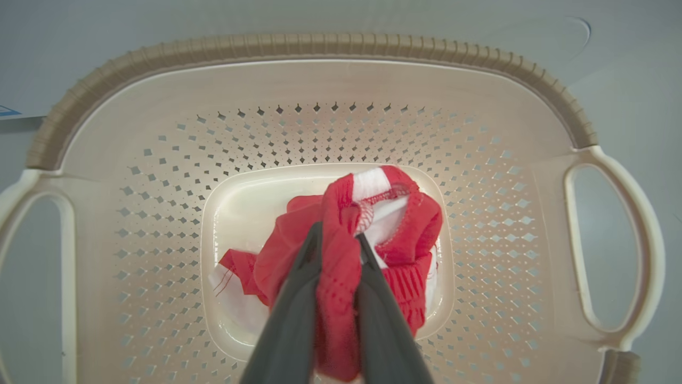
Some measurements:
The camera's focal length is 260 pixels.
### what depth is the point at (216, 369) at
19.6 cm

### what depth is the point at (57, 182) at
11.6 cm

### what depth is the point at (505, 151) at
15.7 cm

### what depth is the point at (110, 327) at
14.5 cm

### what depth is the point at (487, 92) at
13.9 cm

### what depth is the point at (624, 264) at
27.9 cm

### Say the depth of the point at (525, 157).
14.8 cm

